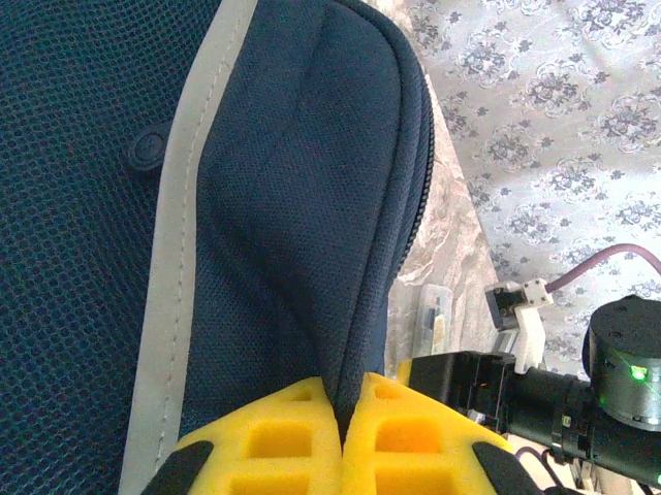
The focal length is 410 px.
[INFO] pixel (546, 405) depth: 25 centimetres
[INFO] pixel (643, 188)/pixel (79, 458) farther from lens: pixel (643, 188)
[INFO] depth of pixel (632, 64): 41 centimetres
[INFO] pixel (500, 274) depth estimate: 64 centimetres
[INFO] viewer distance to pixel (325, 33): 9 centimetres
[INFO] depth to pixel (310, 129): 9 centimetres
